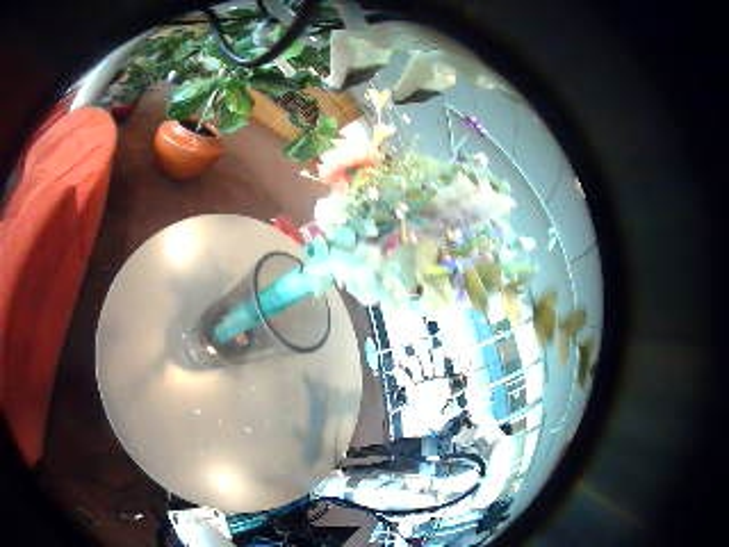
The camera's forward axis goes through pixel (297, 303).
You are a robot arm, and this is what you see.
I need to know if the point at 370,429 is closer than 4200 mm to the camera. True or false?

true

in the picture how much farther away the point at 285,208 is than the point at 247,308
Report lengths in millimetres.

2242

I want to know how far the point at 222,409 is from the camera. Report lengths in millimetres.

287

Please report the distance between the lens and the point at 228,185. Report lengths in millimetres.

1641

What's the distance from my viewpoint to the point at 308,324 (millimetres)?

204

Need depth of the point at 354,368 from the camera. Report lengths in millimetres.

704

